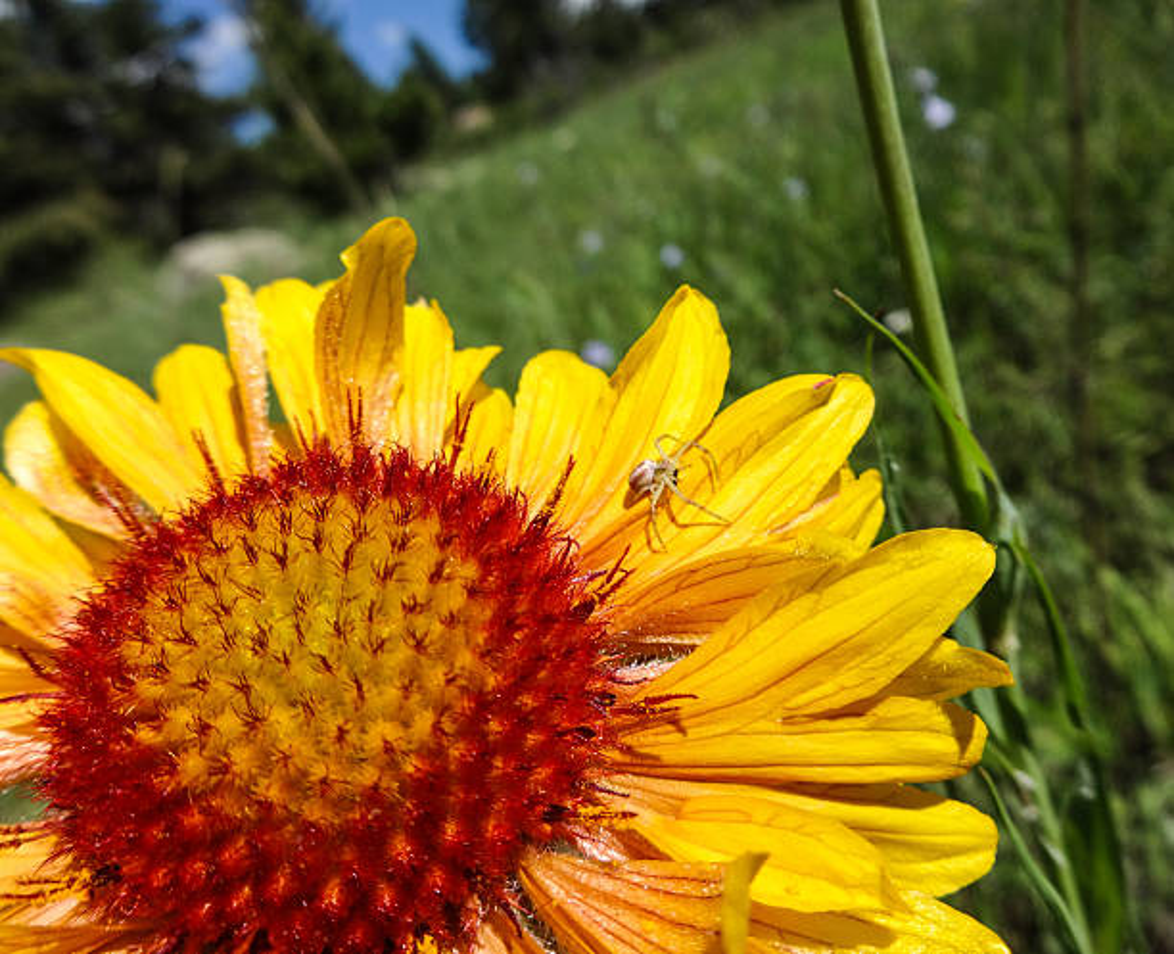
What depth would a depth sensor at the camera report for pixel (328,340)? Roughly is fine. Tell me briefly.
Close to 0.09 m.
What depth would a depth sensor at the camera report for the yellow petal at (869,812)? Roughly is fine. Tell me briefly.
Close to 0.07 m.
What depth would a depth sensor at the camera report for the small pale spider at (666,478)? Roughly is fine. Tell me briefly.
Close to 0.08 m.
